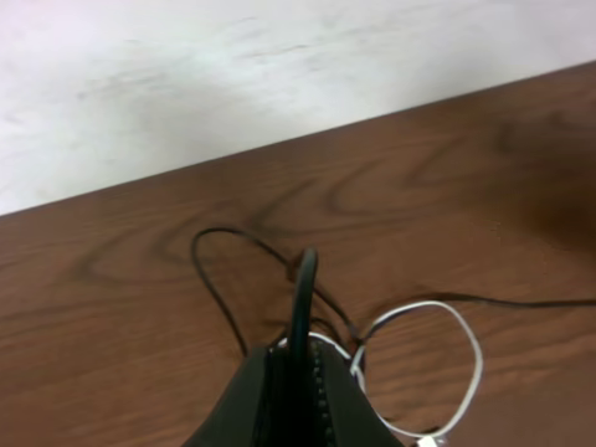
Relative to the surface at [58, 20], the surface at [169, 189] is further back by 0.18 m.
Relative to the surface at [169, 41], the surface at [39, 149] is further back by 0.05 m.
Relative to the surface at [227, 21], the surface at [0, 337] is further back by 0.06 m.
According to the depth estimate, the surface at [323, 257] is 0.45 m from the camera.
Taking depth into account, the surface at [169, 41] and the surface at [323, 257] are 0.26 m apart.
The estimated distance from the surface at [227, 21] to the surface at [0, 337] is 0.39 m.
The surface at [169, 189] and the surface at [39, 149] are 0.14 m apart.
